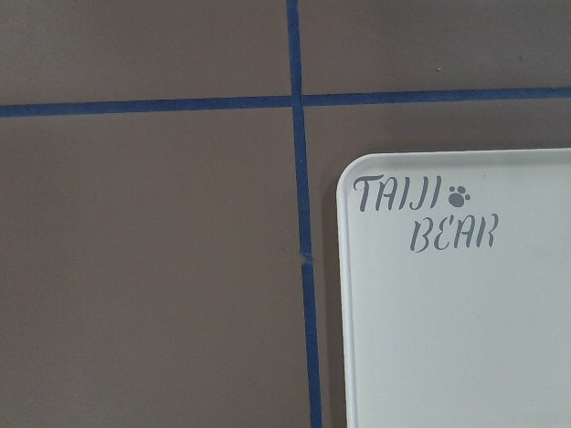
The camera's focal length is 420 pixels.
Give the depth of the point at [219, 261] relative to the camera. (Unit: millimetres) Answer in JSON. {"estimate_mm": 360}
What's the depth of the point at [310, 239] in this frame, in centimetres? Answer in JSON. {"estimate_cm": 36.5}
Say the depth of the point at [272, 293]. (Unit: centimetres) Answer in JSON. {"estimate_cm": 36.2}
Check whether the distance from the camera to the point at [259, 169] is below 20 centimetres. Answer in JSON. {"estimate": false}
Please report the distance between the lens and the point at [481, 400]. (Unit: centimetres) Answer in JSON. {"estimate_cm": 37.0}
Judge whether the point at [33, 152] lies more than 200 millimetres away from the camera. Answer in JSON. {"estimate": true}
